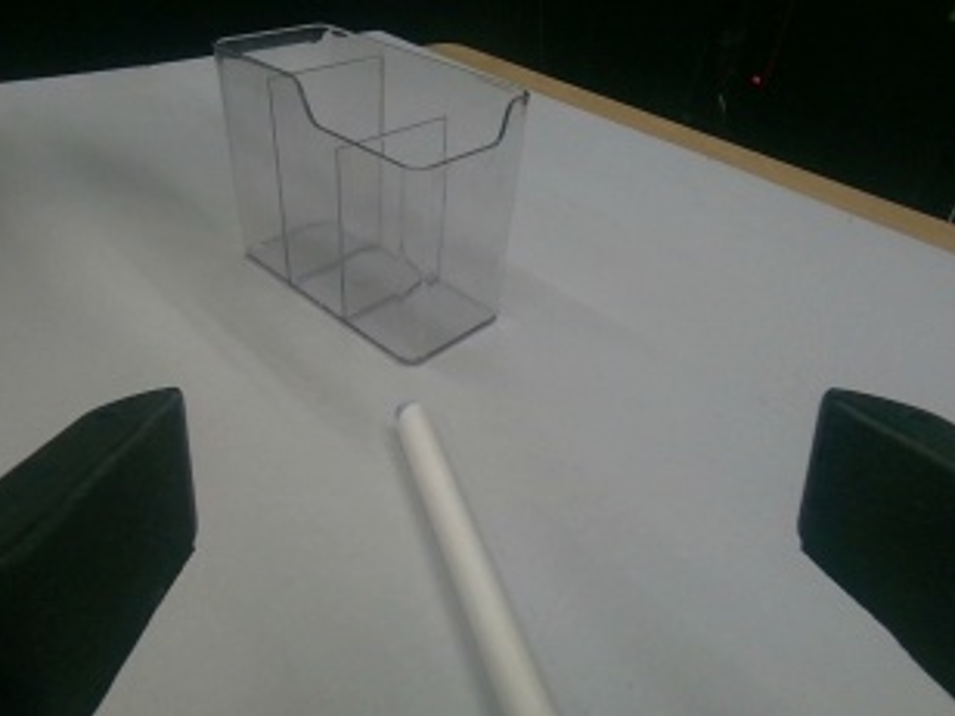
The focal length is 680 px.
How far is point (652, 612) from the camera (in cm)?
20.1
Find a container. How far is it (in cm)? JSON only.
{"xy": [336, 215], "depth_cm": 26.8}
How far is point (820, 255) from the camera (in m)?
0.381
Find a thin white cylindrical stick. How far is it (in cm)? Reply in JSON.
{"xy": [528, 711], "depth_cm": 16.7}
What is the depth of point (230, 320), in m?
0.302
